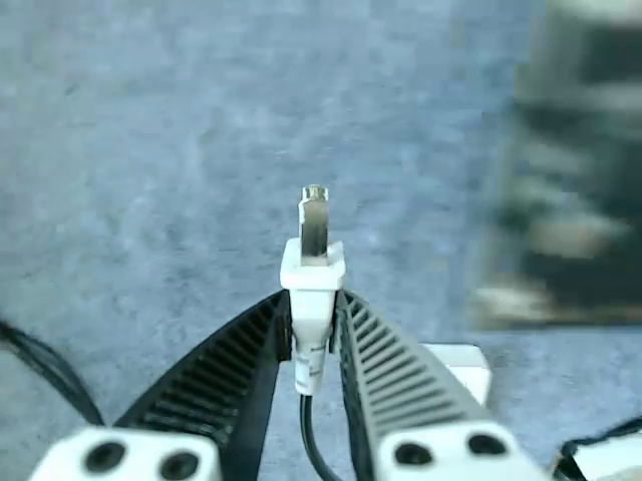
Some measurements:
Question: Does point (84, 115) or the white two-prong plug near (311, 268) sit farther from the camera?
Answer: Point (84, 115) is more distant.

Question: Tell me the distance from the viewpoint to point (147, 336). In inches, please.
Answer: Looks like 8 inches.

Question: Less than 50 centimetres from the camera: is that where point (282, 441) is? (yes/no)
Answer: Yes.

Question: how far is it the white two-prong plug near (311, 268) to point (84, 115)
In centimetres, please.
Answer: They're about 12 centimetres apart.

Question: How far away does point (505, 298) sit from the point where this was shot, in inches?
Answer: Its depth is about 8 inches.

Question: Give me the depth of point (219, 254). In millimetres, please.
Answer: Approximately 195 millimetres.

